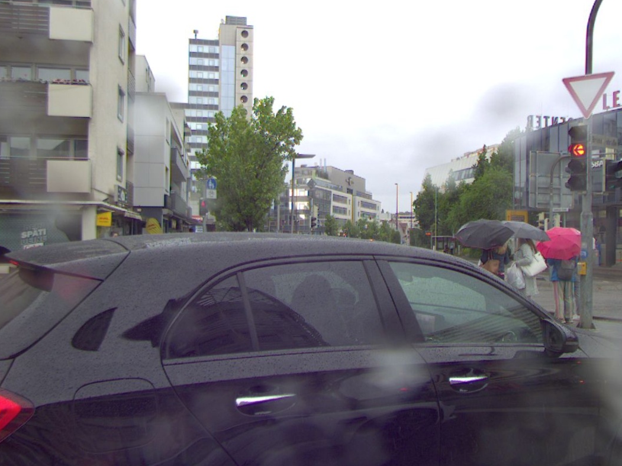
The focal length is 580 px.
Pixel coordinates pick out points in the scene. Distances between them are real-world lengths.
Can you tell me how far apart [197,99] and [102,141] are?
6534 mm

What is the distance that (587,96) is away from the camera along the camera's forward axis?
10.0m

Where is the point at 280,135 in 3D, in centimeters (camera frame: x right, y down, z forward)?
(-166, -500, 3085)

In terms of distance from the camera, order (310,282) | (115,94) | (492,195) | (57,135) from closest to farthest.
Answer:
1. (310,282)
2. (57,135)
3. (115,94)
4. (492,195)

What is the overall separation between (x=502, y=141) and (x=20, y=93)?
6468 centimetres

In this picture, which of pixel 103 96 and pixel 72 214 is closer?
pixel 72 214

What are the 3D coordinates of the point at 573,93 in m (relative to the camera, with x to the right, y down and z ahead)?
(4.53, -2.32, 10.17)

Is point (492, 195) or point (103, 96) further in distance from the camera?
point (492, 195)

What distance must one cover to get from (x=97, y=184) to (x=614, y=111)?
18836 mm

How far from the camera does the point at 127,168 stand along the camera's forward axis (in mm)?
31628

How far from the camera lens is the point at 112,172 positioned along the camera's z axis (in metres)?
26.3

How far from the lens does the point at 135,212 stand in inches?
1024

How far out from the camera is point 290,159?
3262 cm

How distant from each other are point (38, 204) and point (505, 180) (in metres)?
51.0

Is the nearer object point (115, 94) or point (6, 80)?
point (6, 80)

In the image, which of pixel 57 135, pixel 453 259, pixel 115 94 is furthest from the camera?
pixel 115 94

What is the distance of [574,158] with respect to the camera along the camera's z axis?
159ft

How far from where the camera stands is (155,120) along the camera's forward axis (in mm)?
32035

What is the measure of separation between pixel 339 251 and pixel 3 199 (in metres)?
22.1

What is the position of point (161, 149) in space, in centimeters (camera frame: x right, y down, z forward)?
(-839, -451, 3242)

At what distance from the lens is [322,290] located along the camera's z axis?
126 inches

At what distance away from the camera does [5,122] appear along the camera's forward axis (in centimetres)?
2288

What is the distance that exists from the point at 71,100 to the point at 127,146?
9.77m
